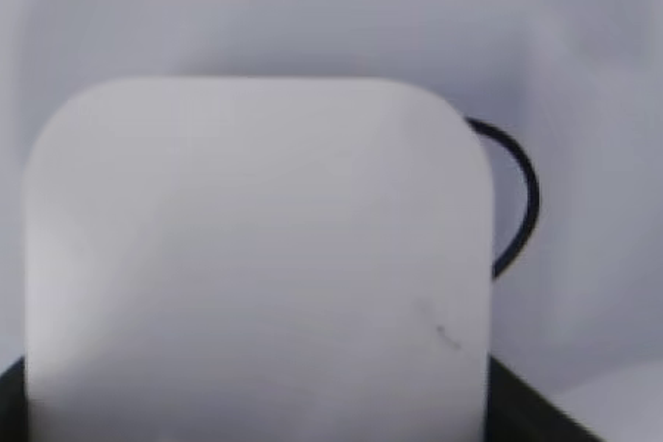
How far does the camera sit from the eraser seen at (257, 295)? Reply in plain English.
Along the camera's viewing axis, the eraser seen at (257, 295) is 9.6 cm out.
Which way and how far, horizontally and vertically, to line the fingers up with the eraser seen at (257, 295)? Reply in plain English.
The lateral and vertical move bringing the gripper in line with the eraser seen at (257, 295) is 0.0 cm right and 2.7 cm up.
